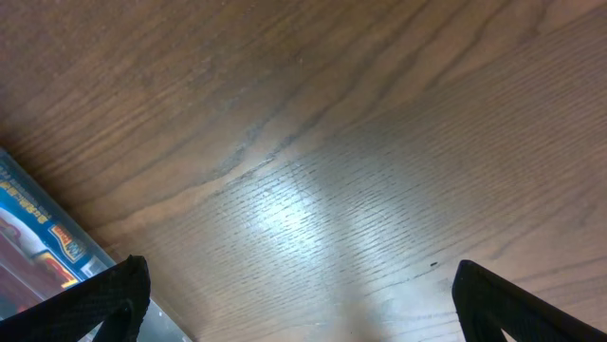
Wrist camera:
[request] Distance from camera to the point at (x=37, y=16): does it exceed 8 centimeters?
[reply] yes
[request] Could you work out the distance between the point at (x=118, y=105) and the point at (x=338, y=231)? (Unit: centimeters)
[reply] around 19.9 centimeters
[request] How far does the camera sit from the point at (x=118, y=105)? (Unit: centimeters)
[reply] around 22.2 centimeters
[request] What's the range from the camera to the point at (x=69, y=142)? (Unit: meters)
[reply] around 0.233 meters
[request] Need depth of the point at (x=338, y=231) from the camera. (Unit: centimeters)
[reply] around 26.9 centimeters
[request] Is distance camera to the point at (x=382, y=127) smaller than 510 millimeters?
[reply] yes
